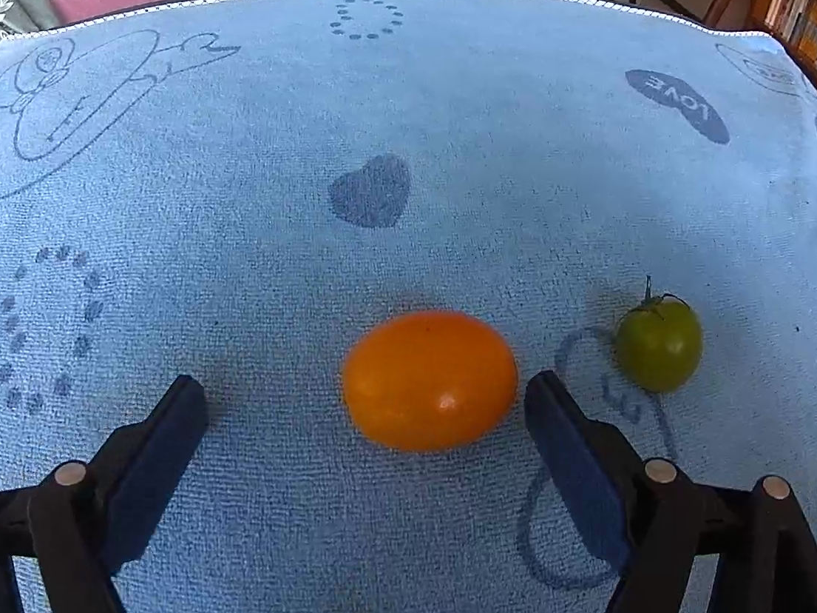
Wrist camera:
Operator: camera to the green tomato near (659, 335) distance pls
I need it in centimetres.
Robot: About 11.2 cm.
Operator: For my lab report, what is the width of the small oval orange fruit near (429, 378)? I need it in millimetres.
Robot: 43 mm
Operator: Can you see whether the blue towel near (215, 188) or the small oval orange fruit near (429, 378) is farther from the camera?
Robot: The farther one is the blue towel.
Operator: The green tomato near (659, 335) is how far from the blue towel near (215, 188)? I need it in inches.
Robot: Around 6.4 in.
